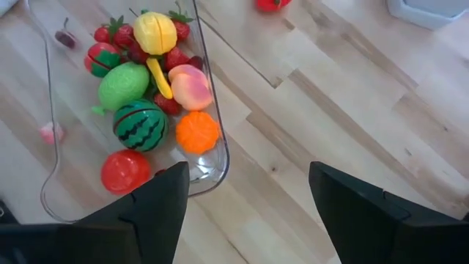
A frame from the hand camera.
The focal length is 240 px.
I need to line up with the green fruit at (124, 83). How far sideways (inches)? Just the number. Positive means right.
-5.5
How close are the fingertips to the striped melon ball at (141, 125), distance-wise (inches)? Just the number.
7.4
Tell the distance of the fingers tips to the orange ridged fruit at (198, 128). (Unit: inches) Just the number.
7.1
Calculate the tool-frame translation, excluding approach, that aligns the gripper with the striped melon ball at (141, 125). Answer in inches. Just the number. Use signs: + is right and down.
(-4.4, 1.2)
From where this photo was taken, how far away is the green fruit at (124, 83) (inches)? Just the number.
11.1
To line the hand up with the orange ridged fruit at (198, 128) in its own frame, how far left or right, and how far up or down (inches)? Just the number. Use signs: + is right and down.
(-2.1, 1.6)
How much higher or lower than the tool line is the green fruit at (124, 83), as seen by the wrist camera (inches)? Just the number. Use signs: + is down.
-0.3
